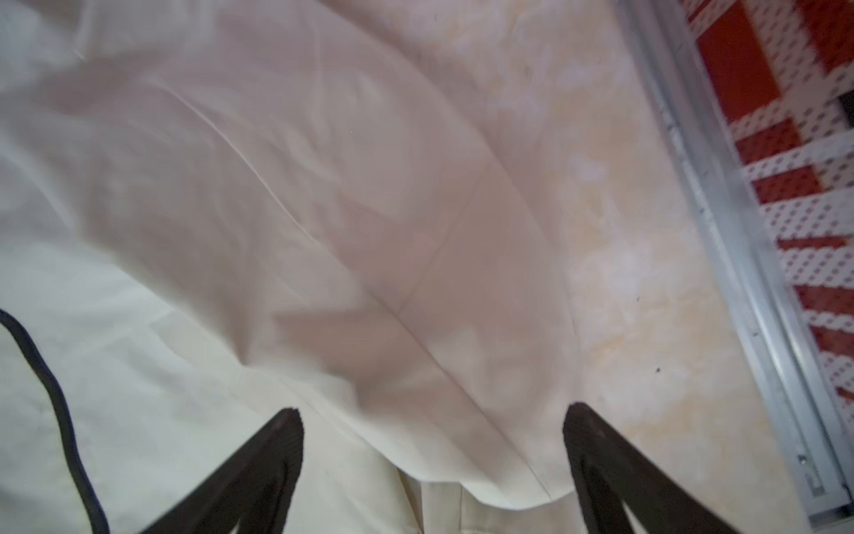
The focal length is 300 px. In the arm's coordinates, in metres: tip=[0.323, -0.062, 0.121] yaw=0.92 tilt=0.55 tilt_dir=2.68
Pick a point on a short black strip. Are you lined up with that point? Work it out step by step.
Short black strip: at (72, 451)
Where the gripper would land: (447, 357)
Gap right in the picture ≈ -0.283 m
Gap up in the picture ≈ -0.074 m
Picture right, in the arm's axes = (cos(yaw), sin(yaw)) = (cos(0.92), sin(0.92)) = (0.606, 0.796)
Picture up, in the arm's axes = (-sin(yaw), cos(yaw)) = (-0.796, 0.606)
Move = gap right × picture right + gap up × picture up = -0.283 × (0.606, 0.796) + (-0.074) × (-0.796, 0.606) = (-0.113, -0.270) m
Target = tip + move = (0.323, -0.062) + (-0.113, -0.270) = (0.210, -0.332) m
Length of the move = √((-0.113)² + (-0.270)²) = 0.293 m
Lined up (within 0.02 m)? 0.293 ≥ 0.02, so no
